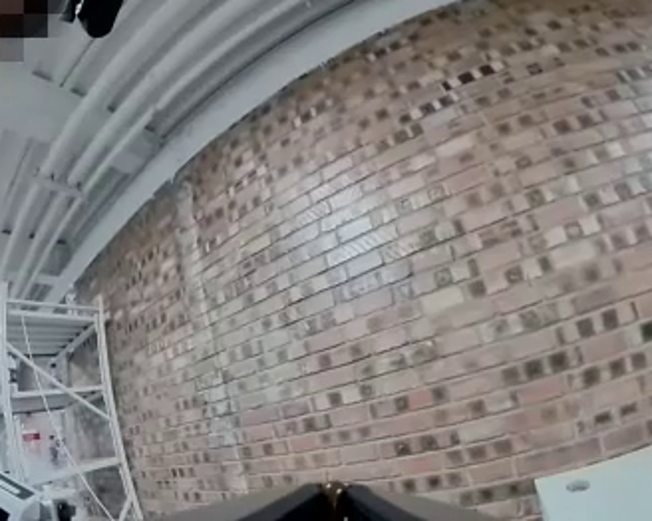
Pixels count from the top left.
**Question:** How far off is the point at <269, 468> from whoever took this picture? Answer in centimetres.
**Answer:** About 87 cm from the camera.

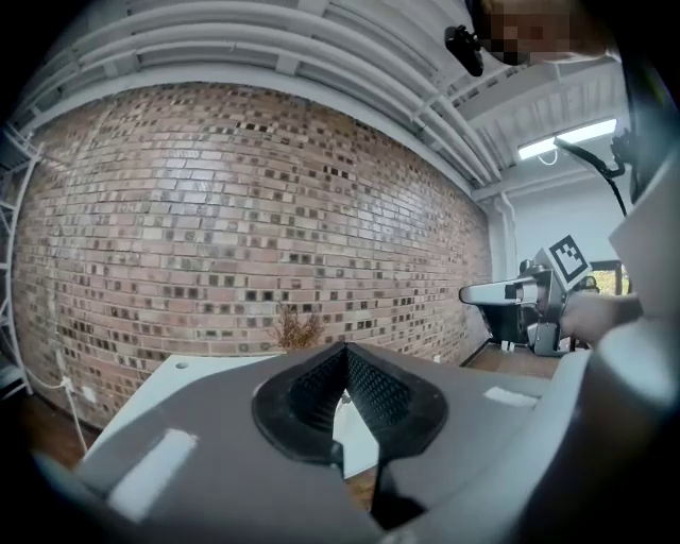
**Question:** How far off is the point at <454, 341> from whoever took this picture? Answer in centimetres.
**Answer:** About 144 cm from the camera.

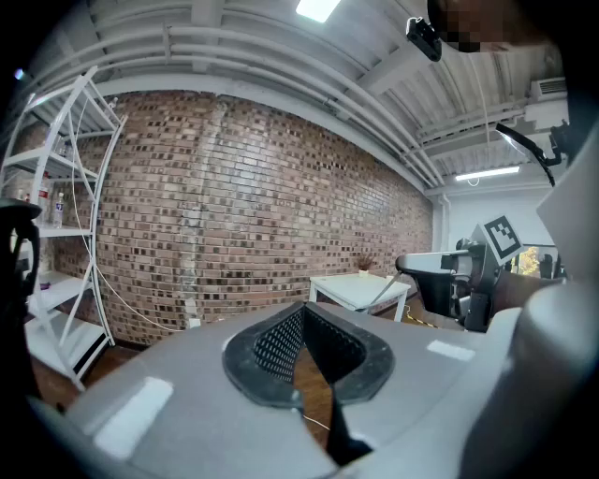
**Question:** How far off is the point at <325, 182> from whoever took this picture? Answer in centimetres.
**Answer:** About 136 cm from the camera.

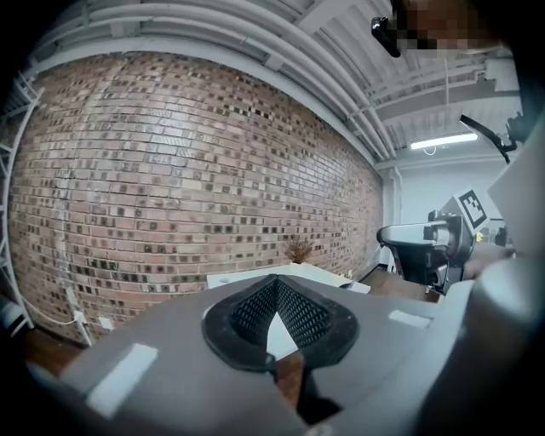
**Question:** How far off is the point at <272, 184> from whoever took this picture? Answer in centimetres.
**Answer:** About 94 cm from the camera.

